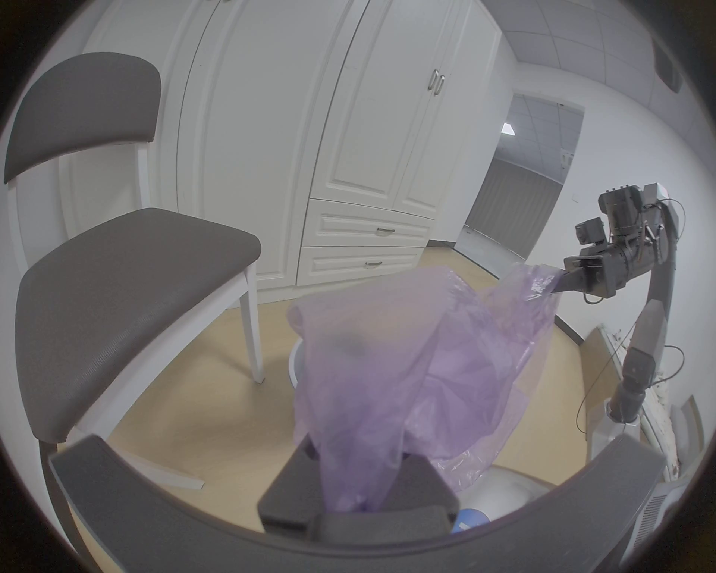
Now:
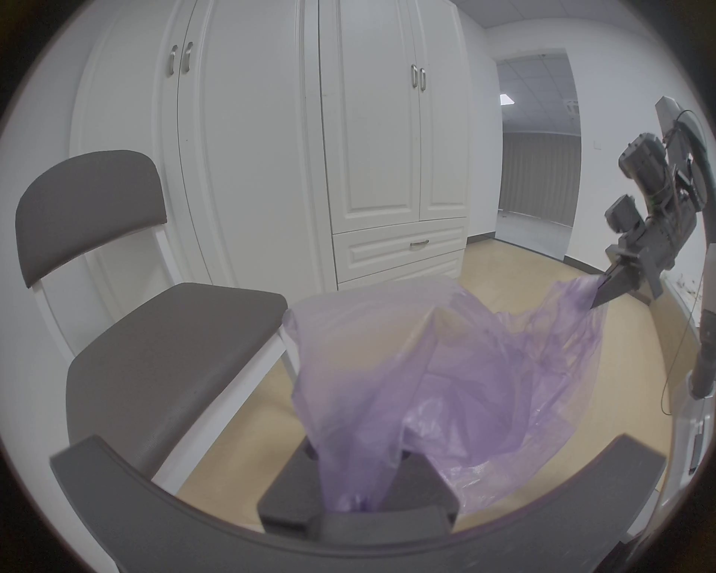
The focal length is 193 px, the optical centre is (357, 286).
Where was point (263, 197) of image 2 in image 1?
[254, 143]
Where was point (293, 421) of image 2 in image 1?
[234, 373]
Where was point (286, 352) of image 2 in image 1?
[246, 295]
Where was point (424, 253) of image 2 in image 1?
[388, 241]
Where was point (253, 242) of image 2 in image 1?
[231, 184]
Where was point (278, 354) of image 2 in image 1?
[237, 295]
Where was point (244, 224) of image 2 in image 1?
[227, 164]
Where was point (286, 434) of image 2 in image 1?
[224, 385]
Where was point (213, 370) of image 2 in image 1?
[183, 288]
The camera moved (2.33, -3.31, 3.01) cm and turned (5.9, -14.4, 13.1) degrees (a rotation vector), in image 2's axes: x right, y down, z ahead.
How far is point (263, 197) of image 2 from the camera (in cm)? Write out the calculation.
Same point in image 1: (254, 143)
Lens distortion: too large to triangulate
Depth ≈ 47.5 cm
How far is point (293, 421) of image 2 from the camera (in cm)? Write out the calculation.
Same point in image 1: (234, 373)
Lens distortion: too large to triangulate
Depth ≈ 49.3 cm
